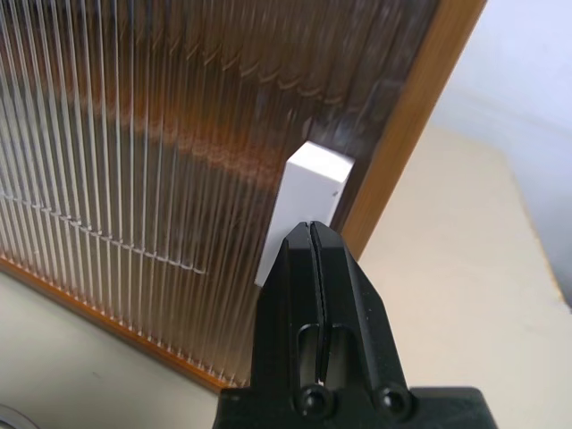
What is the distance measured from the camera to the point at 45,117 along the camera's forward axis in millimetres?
142

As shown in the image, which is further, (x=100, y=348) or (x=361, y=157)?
(x=100, y=348)

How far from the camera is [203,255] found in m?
0.149

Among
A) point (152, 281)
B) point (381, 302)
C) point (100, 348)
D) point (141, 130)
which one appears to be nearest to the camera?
point (381, 302)

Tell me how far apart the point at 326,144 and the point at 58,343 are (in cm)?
22.0

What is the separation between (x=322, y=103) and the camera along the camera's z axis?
0.099m

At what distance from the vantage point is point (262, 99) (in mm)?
105

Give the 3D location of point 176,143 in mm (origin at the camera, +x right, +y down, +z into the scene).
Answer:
(-38, -25, 126)

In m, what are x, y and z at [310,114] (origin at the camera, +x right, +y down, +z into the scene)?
(0.008, -0.029, 0.102)

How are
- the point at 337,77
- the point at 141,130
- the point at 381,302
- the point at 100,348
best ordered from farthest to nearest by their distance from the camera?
the point at 100,348
the point at 141,130
the point at 337,77
the point at 381,302

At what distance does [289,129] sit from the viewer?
107mm

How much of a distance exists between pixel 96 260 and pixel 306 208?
0.439 ft

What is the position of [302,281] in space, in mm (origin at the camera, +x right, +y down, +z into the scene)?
(4, 15, 78)

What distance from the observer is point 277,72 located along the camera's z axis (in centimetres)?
9.9

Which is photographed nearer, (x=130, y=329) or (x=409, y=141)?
(x=409, y=141)

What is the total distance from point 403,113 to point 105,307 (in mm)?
214

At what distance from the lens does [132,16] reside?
0.371 feet

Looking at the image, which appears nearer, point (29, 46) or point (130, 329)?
point (29, 46)

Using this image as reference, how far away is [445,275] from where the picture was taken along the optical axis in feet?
1.167

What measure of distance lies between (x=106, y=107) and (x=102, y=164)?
0.026 meters

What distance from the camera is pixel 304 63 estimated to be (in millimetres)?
95

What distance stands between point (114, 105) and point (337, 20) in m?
0.084

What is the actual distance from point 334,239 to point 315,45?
52 mm
